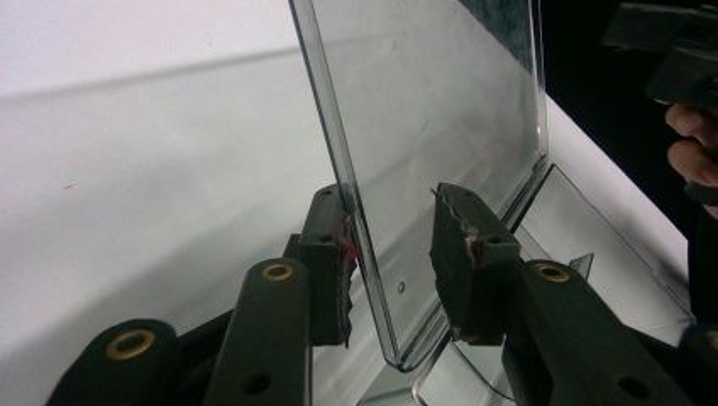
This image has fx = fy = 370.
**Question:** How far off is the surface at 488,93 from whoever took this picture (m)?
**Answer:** 0.176 meters

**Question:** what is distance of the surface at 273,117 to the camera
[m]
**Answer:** 0.189 meters

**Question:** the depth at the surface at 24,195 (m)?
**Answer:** 0.117 meters

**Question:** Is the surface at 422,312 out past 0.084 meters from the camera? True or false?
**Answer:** true

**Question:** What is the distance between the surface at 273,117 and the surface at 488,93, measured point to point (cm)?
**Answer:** 10.7 centimeters

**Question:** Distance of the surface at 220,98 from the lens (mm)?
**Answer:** 179 millimeters

